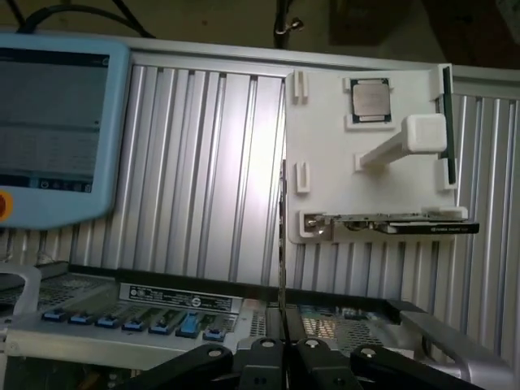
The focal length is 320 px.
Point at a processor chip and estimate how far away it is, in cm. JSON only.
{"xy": [370, 93], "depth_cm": 37.4}
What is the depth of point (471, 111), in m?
0.391
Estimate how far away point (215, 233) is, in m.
0.387
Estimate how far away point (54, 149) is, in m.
0.366
